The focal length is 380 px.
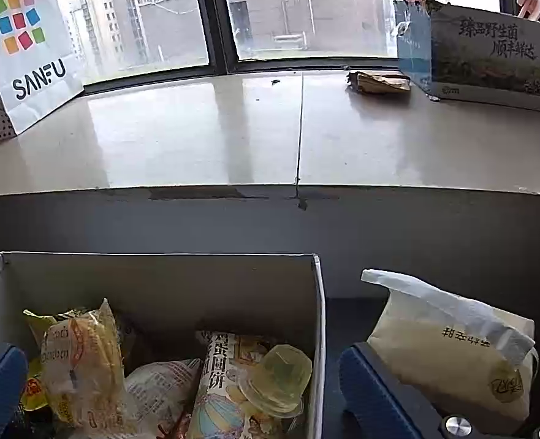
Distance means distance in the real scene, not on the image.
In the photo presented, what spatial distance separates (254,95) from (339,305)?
15.15 inches

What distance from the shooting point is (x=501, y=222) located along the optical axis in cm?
31.7

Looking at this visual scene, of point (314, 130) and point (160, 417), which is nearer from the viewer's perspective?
point (160, 417)

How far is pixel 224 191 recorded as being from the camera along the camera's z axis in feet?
1.130

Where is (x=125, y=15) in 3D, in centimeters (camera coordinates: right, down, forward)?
(-32.4, -51.1, 78.3)

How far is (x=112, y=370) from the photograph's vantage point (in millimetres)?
207

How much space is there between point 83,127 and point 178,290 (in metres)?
0.437

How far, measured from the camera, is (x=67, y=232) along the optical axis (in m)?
0.391

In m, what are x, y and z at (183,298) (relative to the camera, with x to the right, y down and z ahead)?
(-0.068, 0.063, 0.290)

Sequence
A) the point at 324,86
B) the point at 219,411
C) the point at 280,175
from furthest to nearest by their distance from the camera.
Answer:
the point at 324,86
the point at 280,175
the point at 219,411

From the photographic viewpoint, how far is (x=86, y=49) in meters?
0.830

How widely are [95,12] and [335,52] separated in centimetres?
59.4

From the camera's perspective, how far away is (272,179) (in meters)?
0.345

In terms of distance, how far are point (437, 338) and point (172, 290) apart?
20.3 cm

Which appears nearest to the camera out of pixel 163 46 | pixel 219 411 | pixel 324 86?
pixel 219 411

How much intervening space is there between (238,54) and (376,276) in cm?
72.5

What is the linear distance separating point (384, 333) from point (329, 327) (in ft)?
0.371

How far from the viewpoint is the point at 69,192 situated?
1.193 feet

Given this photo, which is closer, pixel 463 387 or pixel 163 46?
pixel 463 387

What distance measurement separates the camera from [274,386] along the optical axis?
8.86 inches

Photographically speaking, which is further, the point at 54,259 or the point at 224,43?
the point at 224,43

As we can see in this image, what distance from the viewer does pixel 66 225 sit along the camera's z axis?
1.265 feet

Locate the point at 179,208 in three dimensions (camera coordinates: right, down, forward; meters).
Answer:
(-0.086, -0.011, 0.356)
